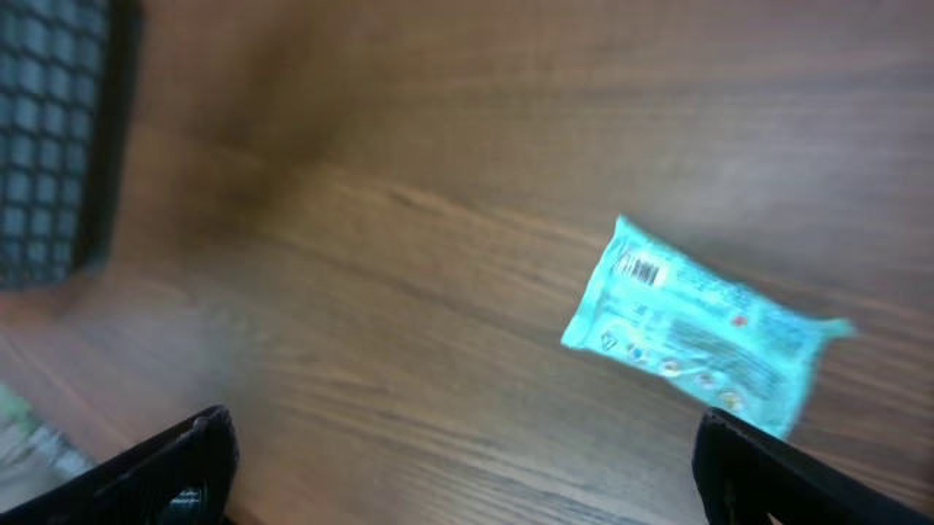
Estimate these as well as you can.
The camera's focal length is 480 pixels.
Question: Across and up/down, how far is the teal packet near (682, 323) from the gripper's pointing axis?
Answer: Go 12.2 cm right and 7.1 cm down.

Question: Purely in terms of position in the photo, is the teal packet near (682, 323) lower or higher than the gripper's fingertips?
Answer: In the photo, the teal packet near (682, 323) appears higher than the gripper's fingertips.

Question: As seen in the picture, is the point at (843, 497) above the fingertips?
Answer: No.

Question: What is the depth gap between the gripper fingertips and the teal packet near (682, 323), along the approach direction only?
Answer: Still 15.5 cm.

